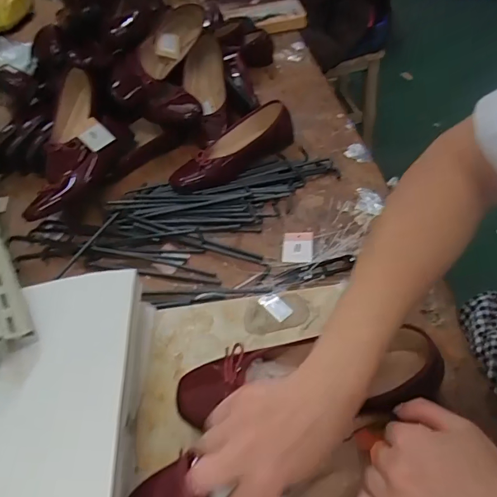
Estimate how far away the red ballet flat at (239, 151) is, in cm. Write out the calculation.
Opposite edges: (176, 190), (290, 115)
Actual span ~ 22.8 cm
Apparent span = sqrt((290 - 176)**2 + (190 - 115)**2) = 136 px
Focal length ~ 410 px
Distance = focal length * actual span / apparent span = 410 * 22.8 / 136 = 68.7 cm
